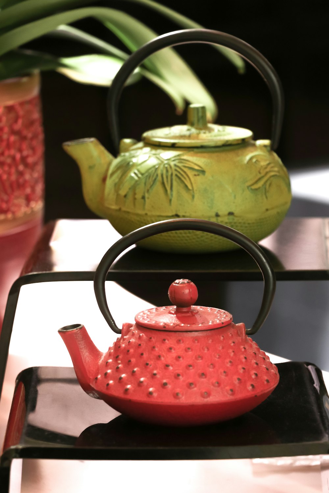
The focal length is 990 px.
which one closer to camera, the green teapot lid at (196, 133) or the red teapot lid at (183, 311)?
red teapot lid

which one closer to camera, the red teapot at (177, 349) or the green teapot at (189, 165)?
red teapot

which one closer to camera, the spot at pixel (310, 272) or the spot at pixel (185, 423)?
spot at pixel (185, 423)

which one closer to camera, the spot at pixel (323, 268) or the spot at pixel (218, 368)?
spot at pixel (218, 368)

